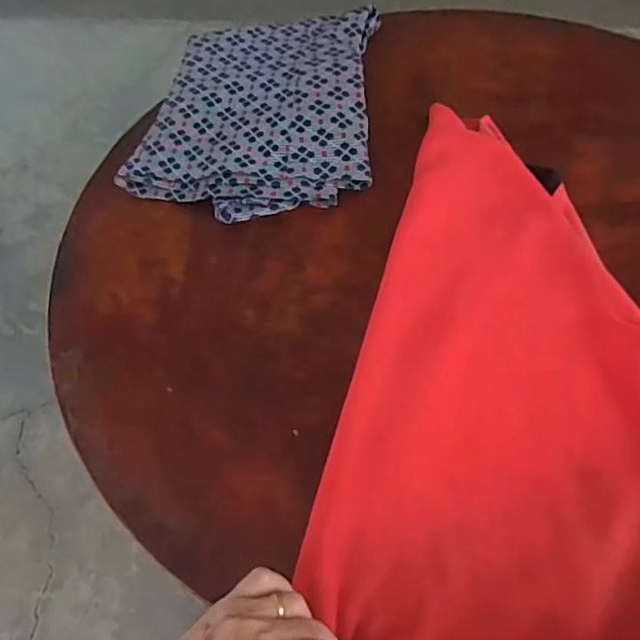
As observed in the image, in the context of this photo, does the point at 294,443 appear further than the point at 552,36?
No

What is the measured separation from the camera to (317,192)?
1.997 feet

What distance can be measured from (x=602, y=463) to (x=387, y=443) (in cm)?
15.8

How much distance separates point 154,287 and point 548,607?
0.433 metres

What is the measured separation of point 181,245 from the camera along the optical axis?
1.967 feet

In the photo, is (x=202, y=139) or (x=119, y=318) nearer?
(x=119, y=318)

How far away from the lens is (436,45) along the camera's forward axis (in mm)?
791

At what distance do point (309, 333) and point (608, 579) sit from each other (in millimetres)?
295

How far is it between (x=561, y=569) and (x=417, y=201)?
36.0cm

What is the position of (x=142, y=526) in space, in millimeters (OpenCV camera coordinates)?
(-135, 157, 427)

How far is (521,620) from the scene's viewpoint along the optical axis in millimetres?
370

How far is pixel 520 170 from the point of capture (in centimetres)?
60.3

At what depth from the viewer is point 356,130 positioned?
63.9cm

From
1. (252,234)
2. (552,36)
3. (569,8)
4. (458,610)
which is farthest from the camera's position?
(569,8)

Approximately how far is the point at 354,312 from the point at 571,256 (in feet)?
0.687

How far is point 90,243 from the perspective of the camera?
60.5 cm

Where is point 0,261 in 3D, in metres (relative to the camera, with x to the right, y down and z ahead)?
(-0.776, -0.141, 1.369)

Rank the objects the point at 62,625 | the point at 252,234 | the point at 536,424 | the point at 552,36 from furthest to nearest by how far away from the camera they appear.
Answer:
the point at 62,625 → the point at 552,36 → the point at 252,234 → the point at 536,424

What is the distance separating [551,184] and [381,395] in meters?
0.308

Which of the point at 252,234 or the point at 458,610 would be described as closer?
the point at 458,610

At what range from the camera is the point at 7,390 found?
119.9 cm

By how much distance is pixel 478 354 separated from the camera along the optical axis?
485 millimetres

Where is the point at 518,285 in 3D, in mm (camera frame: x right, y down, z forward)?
(181, -31, 522)
